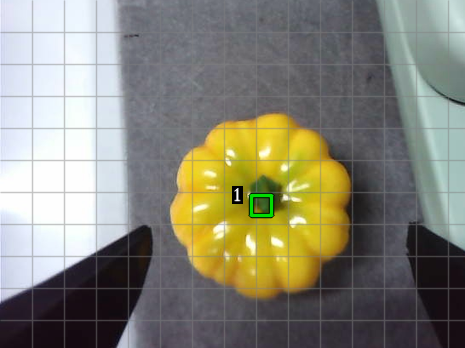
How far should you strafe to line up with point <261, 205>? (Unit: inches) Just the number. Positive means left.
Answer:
0.3
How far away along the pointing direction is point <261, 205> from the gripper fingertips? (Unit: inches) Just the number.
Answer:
1.2
